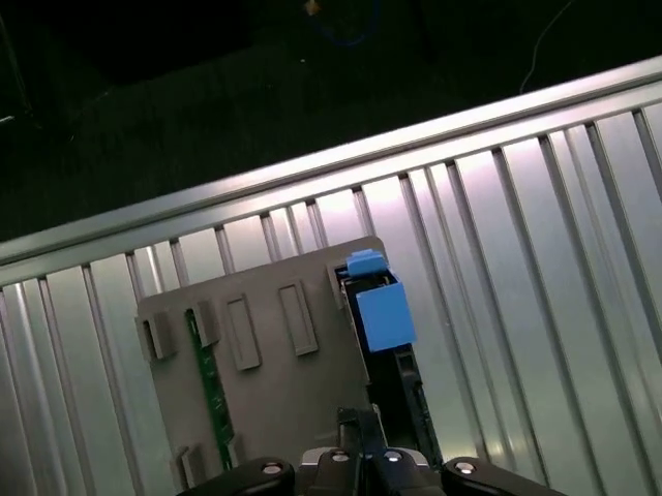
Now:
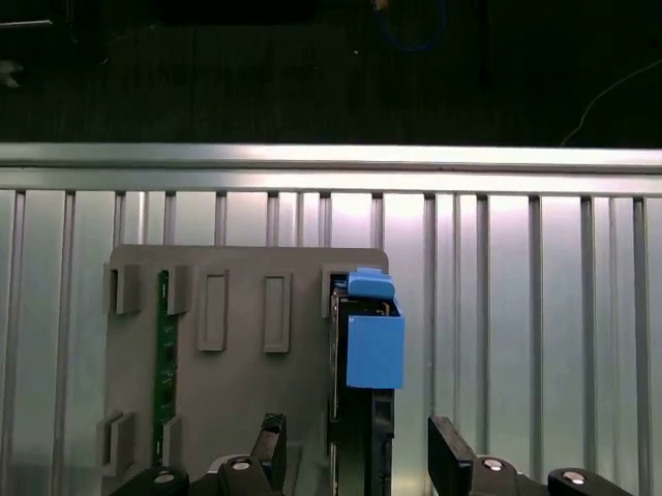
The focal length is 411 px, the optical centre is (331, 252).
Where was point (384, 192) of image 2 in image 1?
[361, 184]
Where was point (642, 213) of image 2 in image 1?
[597, 135]
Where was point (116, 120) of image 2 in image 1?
[97, 190]
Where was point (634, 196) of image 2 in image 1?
[585, 123]
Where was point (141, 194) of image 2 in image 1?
[148, 249]
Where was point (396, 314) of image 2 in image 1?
[395, 281]
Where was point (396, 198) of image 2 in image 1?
[374, 186]
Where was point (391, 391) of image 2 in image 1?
[408, 345]
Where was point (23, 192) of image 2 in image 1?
[44, 278]
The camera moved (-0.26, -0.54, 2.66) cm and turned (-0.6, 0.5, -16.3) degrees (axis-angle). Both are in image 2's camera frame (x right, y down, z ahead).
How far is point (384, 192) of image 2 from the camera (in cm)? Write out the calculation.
Match in image 1: (361, 184)
Lens distortion: small
Without the rotation = (361, 184) rotated by (0.6, -0.5, 16.3) degrees = (376, 190)
Disparity in x = 376 − 384 = -8 px, too small to triangulate
Estimated depth ≈ 31.2 cm
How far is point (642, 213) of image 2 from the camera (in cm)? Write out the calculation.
Match in image 1: (597, 135)
Lens distortion: small
Without the rotation = (597, 135) rotated by (0.6, -0.5, 16.3) degrees = (615, 210)
Disparity in x = 615 − 642 = -27 px
Pixels from centre = 615 − 331 = 284 px
Depth = (focal length × move right − pixels from centre × move ahead) / disparity = (411 × (-0.26) − 284 × 2.66) / (-27) = (-106.86 − 755.44) / (-27) = -862.3 / (-27) = 31.9 cm
